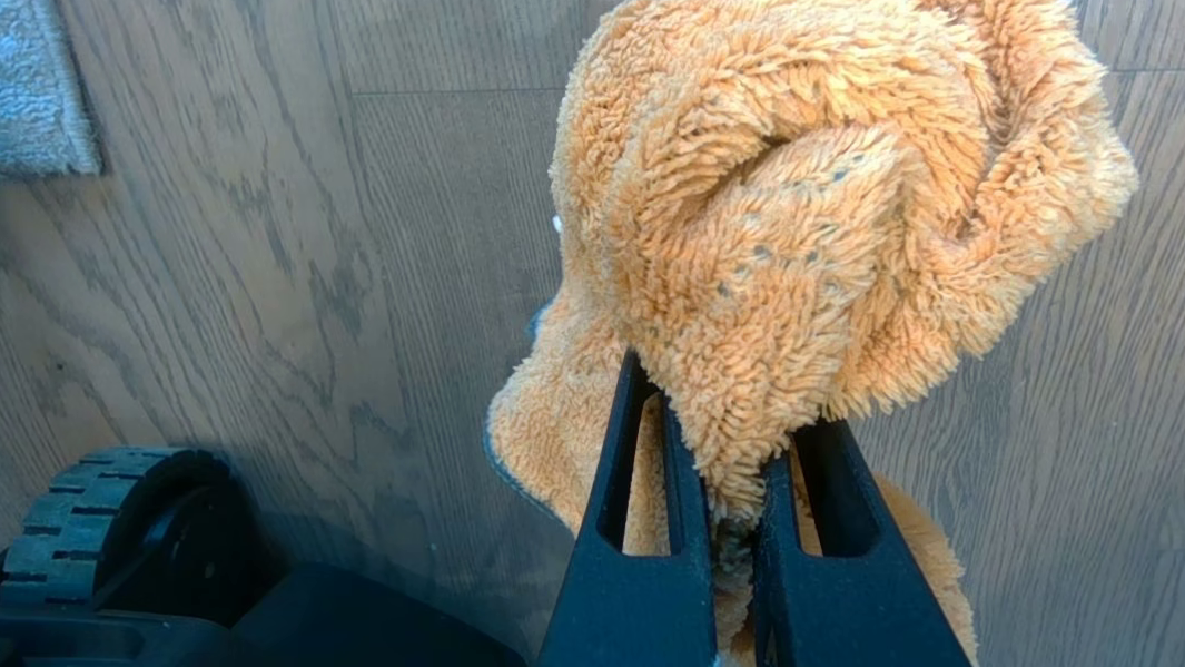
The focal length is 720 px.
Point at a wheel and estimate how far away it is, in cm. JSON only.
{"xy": [98, 509], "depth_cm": 38.6}
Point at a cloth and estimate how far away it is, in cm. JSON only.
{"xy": [18, 134], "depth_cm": 38.1}
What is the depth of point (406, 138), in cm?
39.6
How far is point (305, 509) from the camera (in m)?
0.506
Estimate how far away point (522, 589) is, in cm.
53.1
